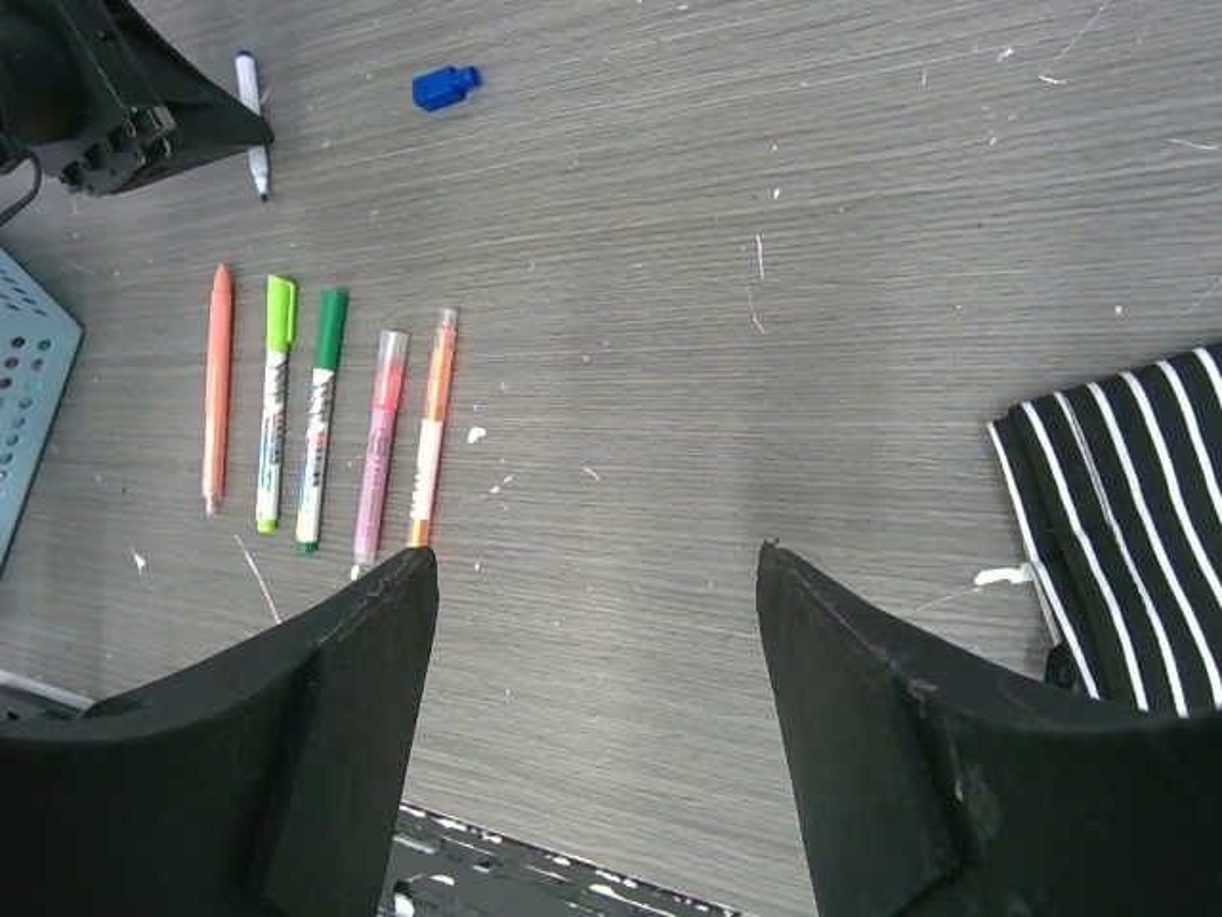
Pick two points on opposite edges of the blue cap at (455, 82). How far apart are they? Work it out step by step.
True size ≈ 3.5 cm
Edge pixels: (413, 97), (480, 75)
Size in pixels = sqrt((480 - 413)^2 + (97 - 75)^2) = 71 px
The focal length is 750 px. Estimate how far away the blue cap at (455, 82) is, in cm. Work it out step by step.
Distance from the camera = focal length * true size / size in pixels = 750 * 3.5 / 71 = 37.0 cm
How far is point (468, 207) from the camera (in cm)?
35.8
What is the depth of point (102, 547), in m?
0.498
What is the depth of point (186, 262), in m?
0.453
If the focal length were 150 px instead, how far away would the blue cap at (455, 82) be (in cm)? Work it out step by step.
Distance from the camera = focal length * true size / size in pixels = 150 * 3.5 / 71 = 7.4 cm
